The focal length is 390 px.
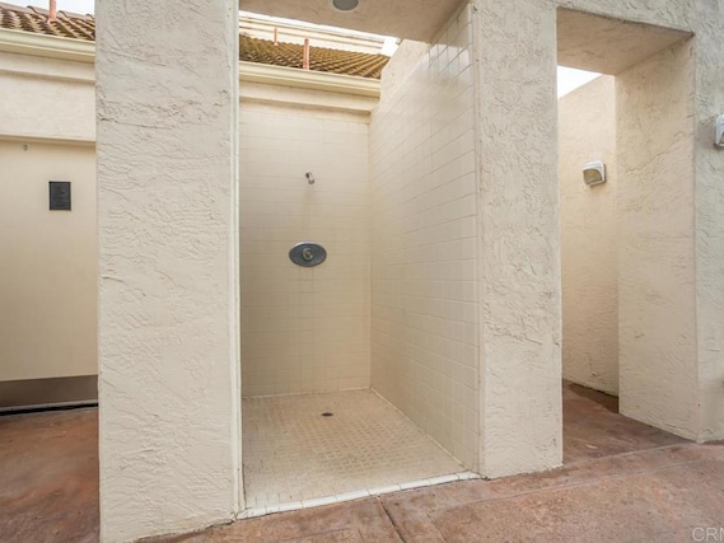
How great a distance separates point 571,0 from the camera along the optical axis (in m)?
2.86

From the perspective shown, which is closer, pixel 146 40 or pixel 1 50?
pixel 146 40

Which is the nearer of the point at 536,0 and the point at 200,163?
the point at 200,163

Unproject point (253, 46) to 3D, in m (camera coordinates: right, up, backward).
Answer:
(-1.72, 3.56, -6.12)

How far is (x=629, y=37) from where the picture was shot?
10.5 ft

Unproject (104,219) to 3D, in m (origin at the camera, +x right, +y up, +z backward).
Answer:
(-1.34, 0.27, -1.99)

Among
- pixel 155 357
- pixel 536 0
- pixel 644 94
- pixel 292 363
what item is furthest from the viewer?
pixel 292 363

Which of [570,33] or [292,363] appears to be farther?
[292,363]

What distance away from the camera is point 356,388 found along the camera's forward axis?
4.90 meters

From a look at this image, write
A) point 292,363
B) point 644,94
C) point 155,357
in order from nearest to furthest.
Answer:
point 155,357
point 644,94
point 292,363

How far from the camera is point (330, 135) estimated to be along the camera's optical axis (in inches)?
191

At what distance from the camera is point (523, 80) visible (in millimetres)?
2747

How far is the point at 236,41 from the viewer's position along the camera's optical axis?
2.33 meters

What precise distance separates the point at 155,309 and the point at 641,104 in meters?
4.27

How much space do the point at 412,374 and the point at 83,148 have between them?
4119mm

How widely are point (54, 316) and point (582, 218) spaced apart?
6159 mm

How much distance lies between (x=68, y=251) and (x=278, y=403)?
275 centimetres

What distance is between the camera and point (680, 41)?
3.27 meters

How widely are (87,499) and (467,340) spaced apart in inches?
106

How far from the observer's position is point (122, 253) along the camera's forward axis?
6.61ft

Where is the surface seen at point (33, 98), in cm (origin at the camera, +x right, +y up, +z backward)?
(-325, 171, -376)

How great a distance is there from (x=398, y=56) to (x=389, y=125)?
2.26 ft

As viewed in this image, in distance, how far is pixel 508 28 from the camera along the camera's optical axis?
272 centimetres
